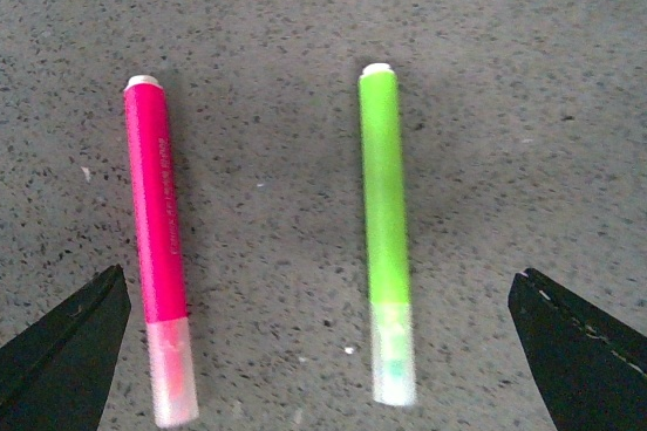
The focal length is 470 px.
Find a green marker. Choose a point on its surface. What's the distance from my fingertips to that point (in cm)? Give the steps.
Where the fingertips would meet: at (309, 281), depth ≈ 10.0 cm
Green marker: at (393, 358), depth ≈ 16.7 cm
Forward = object depth - fingertip depth = 16.7 - 10.0 = 6.7 cm
Right of the fingertips ≈ 3.5 cm
Down from the fingertips ≈ 4.3 cm
Total distance = sqrt(forward^2 + right^2 + down^2) = sqrt(6.7^2 + 3.5^2 + 4.3^2) = 8.7 cm
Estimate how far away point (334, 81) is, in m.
0.202
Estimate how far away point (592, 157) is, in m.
0.198
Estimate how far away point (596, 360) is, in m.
0.074
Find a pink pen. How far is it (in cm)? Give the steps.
Location: (156, 211)
Edge pixels: (141, 77), (177, 424)
Apparent size = sqrt((177 - 141)^2 + (424 - 77)^2) = 349 px
True size ≈ 12.9 cm
Depth = focal length * true size / apparent size = 470 * 12.9 / 349 = 17.4 cm
